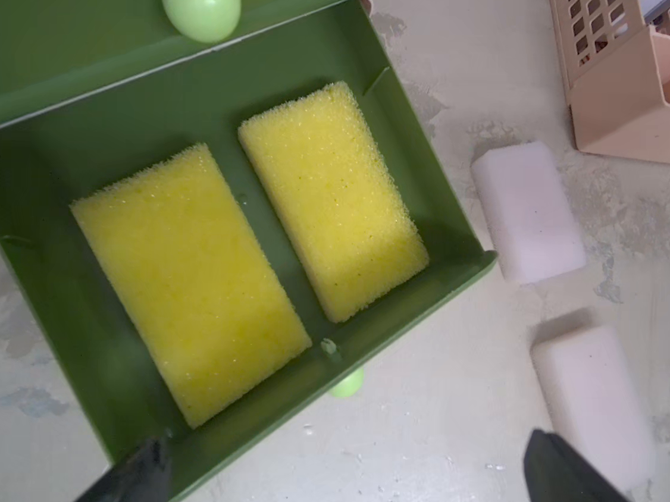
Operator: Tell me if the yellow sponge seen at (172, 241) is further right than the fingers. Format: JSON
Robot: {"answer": false}
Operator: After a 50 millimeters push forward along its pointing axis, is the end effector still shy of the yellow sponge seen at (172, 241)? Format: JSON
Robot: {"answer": true}
